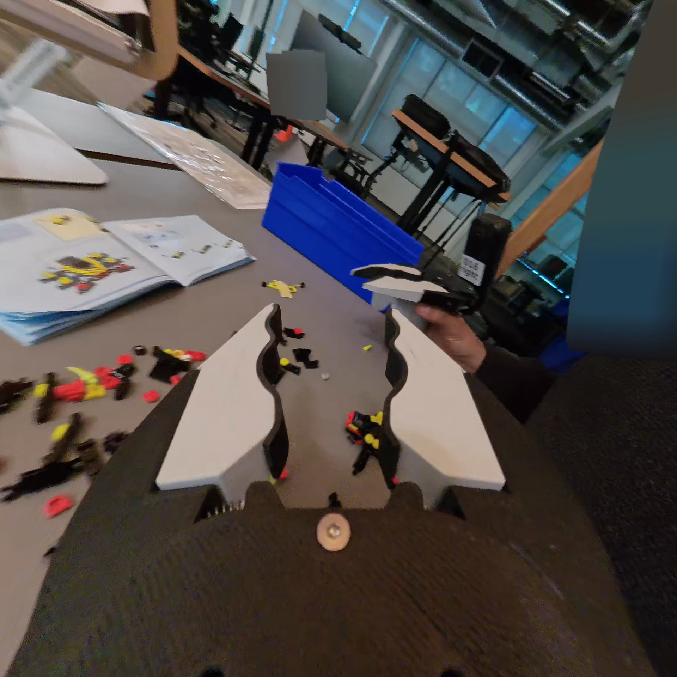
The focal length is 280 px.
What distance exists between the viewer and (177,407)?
7.9 centimetres

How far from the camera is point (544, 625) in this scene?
0.04 meters

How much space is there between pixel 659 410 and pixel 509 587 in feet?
0.79

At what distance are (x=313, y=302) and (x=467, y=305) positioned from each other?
198 millimetres

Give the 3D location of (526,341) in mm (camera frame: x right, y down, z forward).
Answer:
(1363, 24, 2063)

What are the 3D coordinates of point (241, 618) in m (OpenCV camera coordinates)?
(-0.014, 0.040, 0.041)

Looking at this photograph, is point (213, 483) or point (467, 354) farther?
point (467, 354)

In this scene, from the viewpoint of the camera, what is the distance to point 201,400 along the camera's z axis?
0.267 feet

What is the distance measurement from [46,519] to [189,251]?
265mm

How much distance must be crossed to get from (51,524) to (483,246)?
413 millimetres

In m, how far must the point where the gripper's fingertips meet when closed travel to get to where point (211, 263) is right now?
0.24

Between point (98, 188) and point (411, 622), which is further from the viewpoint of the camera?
point (98, 188)

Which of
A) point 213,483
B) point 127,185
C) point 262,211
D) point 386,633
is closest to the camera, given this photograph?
point 386,633

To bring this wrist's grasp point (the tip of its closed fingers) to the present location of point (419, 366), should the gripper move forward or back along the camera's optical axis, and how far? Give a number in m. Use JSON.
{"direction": "back", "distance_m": 0.058}

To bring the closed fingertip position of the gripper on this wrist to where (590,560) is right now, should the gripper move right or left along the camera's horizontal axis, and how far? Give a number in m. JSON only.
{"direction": "right", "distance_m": 0.044}

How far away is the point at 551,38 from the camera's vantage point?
137.91 inches

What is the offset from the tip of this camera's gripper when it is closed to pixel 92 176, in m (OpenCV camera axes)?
(-0.282, -0.172, 0.173)

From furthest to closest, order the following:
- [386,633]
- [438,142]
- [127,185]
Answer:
[438,142] > [127,185] > [386,633]

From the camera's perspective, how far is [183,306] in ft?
0.88

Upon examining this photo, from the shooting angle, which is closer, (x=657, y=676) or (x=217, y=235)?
(x=657, y=676)

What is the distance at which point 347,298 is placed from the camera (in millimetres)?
474

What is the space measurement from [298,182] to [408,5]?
699.6 cm

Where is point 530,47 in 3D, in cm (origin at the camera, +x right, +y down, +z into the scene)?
(247.8, -376.1, 366.5)

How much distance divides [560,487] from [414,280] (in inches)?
12.12

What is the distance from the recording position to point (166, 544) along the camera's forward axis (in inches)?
1.93

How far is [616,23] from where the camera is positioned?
2.82 metres

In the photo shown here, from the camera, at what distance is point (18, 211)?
0.796 feet
